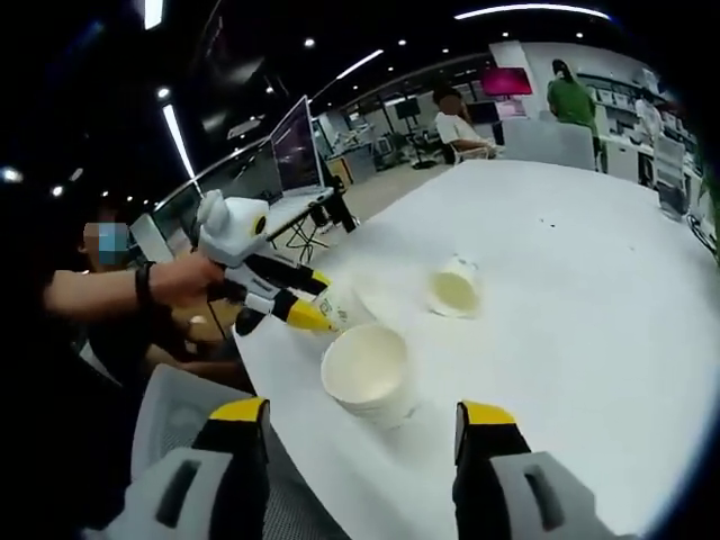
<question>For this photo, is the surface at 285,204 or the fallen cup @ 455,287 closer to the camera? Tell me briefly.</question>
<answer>Looks like the fallen cup @ 455,287.</answer>
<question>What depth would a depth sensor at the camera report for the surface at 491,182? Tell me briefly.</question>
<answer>0.64 m or so.</answer>
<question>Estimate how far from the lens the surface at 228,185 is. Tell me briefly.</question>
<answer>It's about 4.71 m away.</answer>
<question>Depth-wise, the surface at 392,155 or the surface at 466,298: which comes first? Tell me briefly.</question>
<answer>I'd say the surface at 466,298.</answer>
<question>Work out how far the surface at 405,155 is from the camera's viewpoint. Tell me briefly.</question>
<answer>Depth: 4.62 m.</answer>
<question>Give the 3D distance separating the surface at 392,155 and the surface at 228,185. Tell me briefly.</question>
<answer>They're about 3.93 m apart.</answer>
